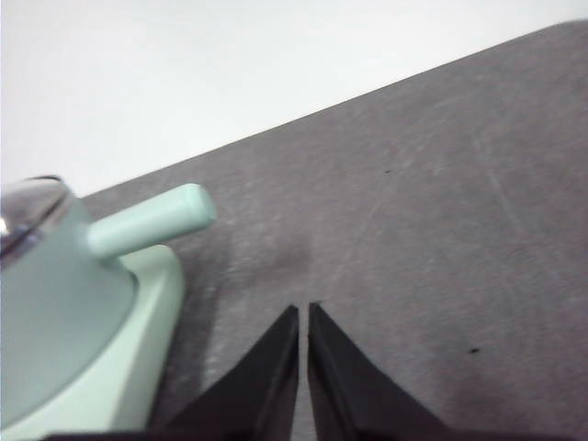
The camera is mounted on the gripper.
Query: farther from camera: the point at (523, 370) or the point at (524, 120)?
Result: The point at (524, 120)
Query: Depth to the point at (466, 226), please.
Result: 0.335 m
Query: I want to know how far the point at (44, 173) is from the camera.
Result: 0.754 m
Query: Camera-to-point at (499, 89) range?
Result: 0.530 m
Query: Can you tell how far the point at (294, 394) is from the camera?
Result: 0.109 m
